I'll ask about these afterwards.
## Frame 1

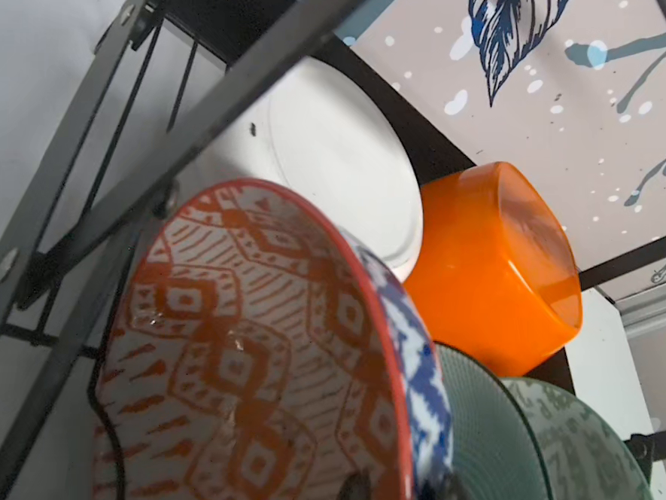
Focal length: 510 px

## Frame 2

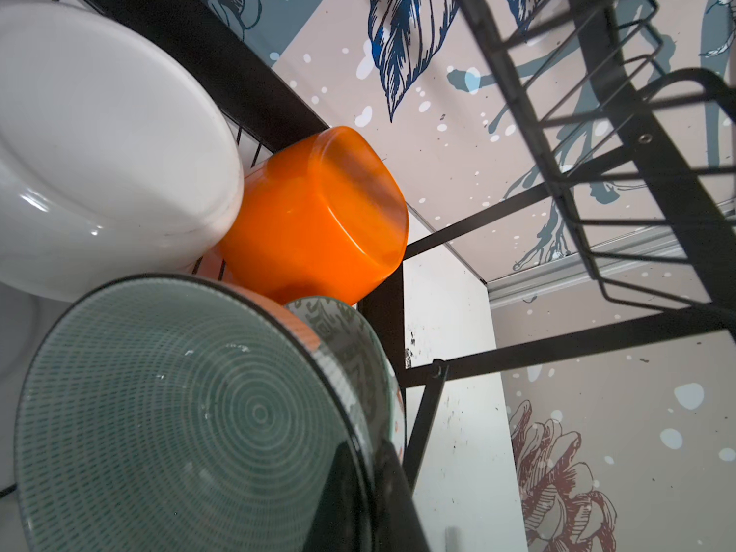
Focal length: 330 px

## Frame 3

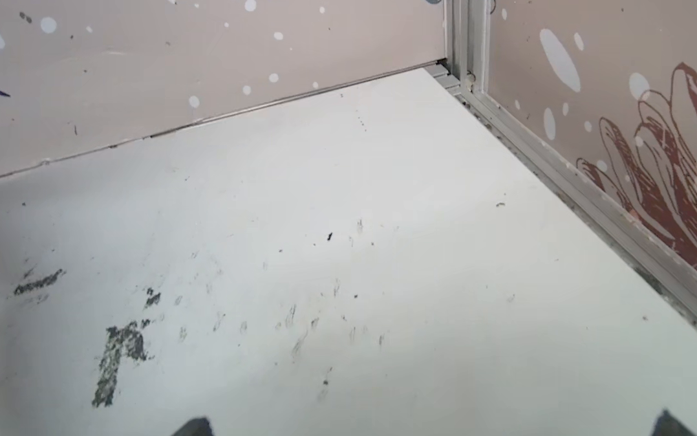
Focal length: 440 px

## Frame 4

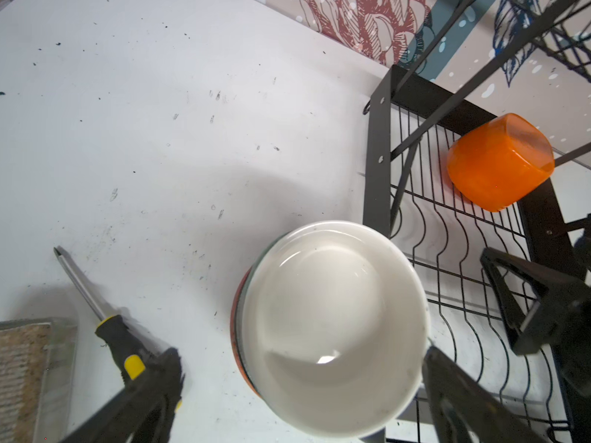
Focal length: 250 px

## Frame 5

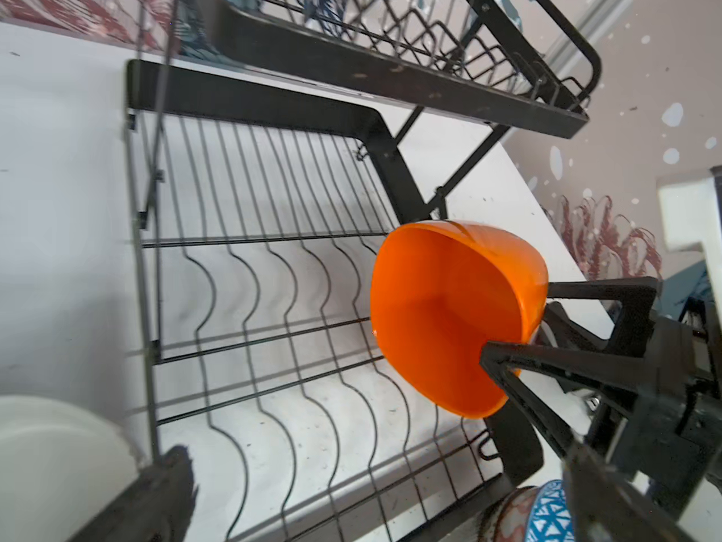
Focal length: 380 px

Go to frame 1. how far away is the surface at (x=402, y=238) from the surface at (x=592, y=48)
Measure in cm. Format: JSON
{"result_cm": 33.4}
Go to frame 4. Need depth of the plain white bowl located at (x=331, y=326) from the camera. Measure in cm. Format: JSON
{"result_cm": 16.7}
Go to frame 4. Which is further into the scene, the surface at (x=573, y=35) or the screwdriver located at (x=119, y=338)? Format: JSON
{"result": "surface at (x=573, y=35)"}
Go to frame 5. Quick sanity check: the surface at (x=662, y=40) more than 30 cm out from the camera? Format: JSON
{"result": true}
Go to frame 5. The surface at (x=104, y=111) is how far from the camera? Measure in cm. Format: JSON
{"result_cm": 37.9}
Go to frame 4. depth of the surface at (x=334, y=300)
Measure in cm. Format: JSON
{"result_cm": 16.8}
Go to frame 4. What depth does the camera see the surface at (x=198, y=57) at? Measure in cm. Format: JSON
{"result_cm": 33.3}
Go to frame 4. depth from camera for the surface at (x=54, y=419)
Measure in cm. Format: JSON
{"result_cm": 16.1}
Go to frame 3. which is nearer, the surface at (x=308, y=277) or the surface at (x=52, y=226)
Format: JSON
{"result": "surface at (x=308, y=277)"}
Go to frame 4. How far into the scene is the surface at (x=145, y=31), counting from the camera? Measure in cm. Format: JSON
{"result_cm": 32.1}
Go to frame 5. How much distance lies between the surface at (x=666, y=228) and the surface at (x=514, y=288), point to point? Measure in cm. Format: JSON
{"result_cm": 7.1}
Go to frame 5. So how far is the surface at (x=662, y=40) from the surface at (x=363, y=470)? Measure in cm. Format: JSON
{"result_cm": 74.7}
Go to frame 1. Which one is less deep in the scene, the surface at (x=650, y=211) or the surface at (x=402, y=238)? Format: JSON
{"result": "surface at (x=402, y=238)"}
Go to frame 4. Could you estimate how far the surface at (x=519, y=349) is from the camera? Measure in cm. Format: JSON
{"result_cm": 18.1}
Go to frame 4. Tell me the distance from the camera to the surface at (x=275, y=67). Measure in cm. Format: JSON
{"result_cm": 37.0}
